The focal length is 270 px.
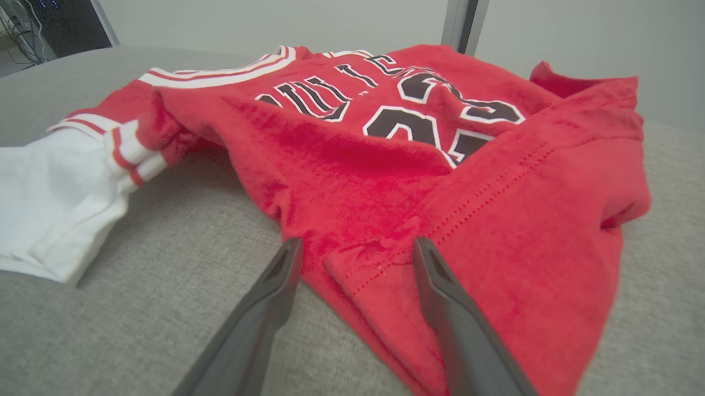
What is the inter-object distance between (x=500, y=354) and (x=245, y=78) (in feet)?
0.81

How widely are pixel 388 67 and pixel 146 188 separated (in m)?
0.19

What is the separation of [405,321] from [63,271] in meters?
0.13

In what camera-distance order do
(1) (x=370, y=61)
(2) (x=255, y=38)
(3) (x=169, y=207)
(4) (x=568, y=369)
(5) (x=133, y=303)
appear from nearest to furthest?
(4) (x=568, y=369) → (5) (x=133, y=303) → (3) (x=169, y=207) → (1) (x=370, y=61) → (2) (x=255, y=38)

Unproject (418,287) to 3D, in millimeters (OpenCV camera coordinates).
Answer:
(22, 23, 90)

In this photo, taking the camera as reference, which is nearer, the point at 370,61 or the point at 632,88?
the point at 632,88

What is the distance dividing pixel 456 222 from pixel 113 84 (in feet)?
1.09

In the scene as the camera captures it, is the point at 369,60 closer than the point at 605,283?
No

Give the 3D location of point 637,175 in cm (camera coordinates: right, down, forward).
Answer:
(12.0, -1.8, 10.9)

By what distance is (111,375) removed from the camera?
84mm

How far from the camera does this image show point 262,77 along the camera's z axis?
0.709 feet

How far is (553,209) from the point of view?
98mm

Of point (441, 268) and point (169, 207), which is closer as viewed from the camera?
point (441, 268)

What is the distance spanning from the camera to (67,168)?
0.12m

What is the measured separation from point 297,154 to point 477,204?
7.9 centimetres

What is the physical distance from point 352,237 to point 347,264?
14 mm

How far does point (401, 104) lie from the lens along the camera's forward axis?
16.8 cm

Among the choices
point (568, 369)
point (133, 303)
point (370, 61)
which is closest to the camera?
point (568, 369)

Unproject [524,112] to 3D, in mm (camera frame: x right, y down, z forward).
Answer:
(100, -62, 154)

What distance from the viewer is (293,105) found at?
170 millimetres

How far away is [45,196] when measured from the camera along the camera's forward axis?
0.389 feet

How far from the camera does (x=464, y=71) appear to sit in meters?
0.20

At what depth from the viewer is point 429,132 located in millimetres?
149
